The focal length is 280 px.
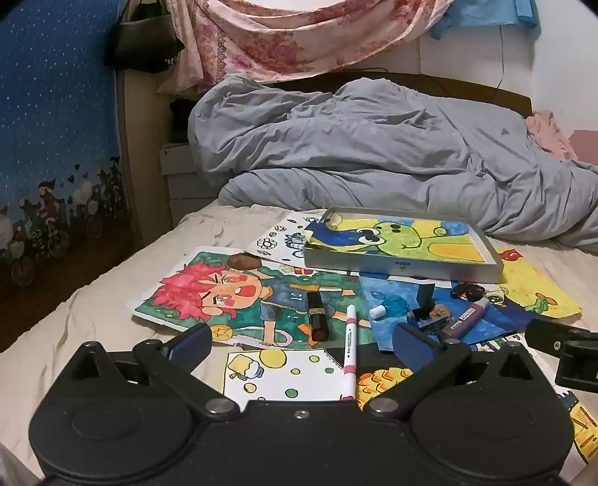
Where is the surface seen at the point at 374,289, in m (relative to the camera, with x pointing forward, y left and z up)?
(0.413, -0.107, -0.049)

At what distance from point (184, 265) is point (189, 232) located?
0.622 ft

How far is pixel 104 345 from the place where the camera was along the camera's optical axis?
0.925 ft

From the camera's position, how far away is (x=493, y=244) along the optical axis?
0.528 m

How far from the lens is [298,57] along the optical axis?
1075 millimetres

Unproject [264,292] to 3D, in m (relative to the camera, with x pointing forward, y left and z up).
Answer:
(0.411, 0.058, -0.051)

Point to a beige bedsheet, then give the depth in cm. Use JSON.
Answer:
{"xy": [75, 336], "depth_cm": 28.7}

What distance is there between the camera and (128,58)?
717 mm

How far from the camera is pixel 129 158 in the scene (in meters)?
0.990

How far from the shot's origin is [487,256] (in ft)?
1.485

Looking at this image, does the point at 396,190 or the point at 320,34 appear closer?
the point at 396,190

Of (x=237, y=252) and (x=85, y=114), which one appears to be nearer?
(x=237, y=252)

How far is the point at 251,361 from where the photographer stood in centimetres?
28.0

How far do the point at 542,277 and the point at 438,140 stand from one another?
463mm

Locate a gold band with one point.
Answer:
(315, 311)

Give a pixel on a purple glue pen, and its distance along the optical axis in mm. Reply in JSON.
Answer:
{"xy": [471, 313], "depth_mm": 314}

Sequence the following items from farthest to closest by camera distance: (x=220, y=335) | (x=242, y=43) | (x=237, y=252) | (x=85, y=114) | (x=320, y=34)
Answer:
(x=242, y=43) → (x=320, y=34) → (x=85, y=114) → (x=237, y=252) → (x=220, y=335)

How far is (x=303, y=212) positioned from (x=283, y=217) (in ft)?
0.200

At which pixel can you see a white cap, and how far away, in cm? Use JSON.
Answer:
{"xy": [377, 312], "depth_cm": 34.7}

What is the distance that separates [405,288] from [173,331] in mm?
336

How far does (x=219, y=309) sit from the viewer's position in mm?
368
